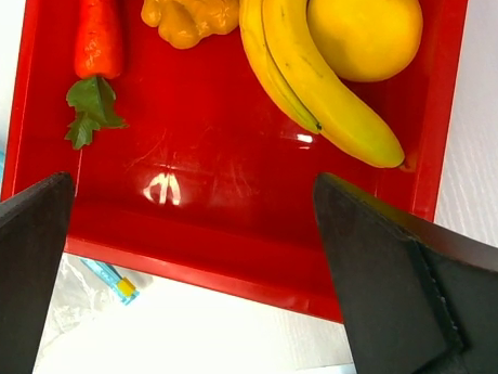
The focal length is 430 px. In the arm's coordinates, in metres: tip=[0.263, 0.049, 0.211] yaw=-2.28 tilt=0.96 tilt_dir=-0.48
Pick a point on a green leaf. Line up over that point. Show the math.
Green leaf: pixel (91, 95)
Where the gripper would land: (271, 164)
Gap right in the image ≈ -0.141 m
Gap up in the image ≈ 0.057 m
Image right, in the arm's axes = (cos(yaw), sin(yaw)) = (cos(-2.28), sin(-2.28)) = (-0.651, -0.759)
Image up, in the arm's axes = (-sin(yaw), cos(yaw)) = (0.759, -0.651)
Move = gap right × image right + gap up × image up = -0.141 × (-0.651, -0.759) + 0.057 × (0.759, -0.651) = (0.135, 0.070) m
Target = tip + move = (0.263, 0.049) + (0.135, 0.070) = (0.398, 0.119) m
Distance to move = √(0.135² + 0.070²) = 0.152 m
Lined up before the move (within 0.02 m)? 0.152 ≥ 0.02, so no
